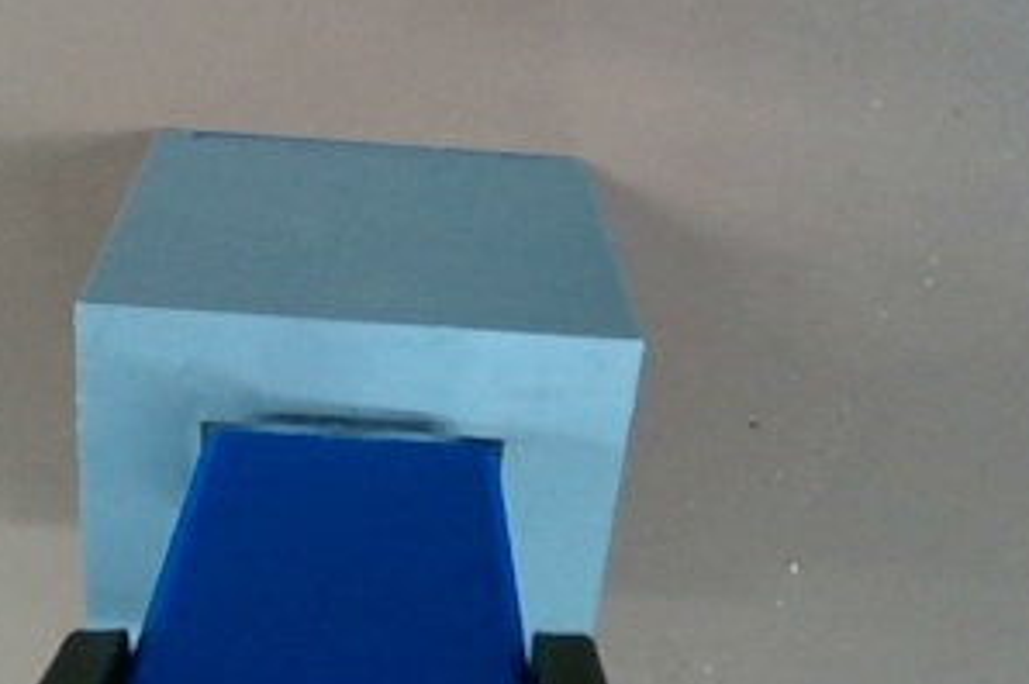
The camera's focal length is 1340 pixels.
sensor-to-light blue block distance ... 215 millimetres
